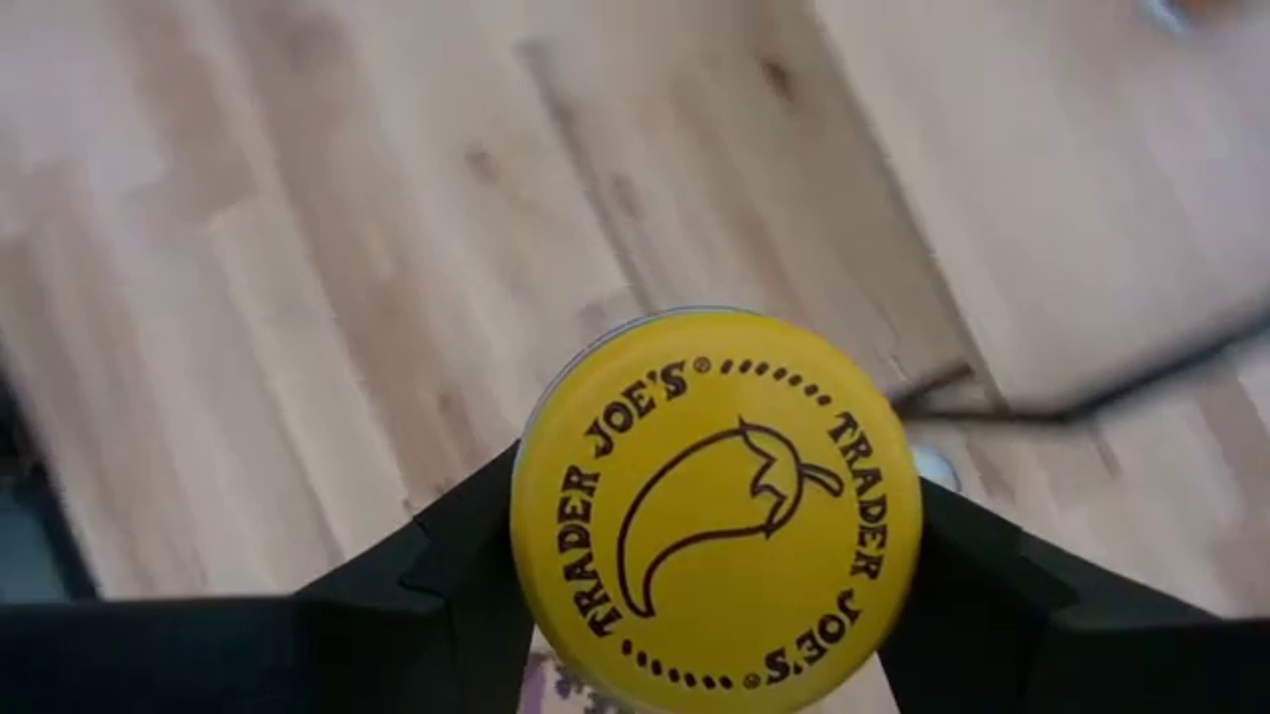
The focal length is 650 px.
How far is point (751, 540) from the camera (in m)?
0.07
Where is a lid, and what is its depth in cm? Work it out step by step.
Position in the image: (717, 494)
Edges: (512, 511), (919, 511)
Span in pixels = 919 − 512 = 407 px
Actual span ≈ 4.7 cm
Depth = focal length × actual span ÷ span in pixels = 650 × 4.7 ÷ 407 = 7.5 cm
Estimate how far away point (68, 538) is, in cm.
38.3
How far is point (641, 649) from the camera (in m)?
0.07
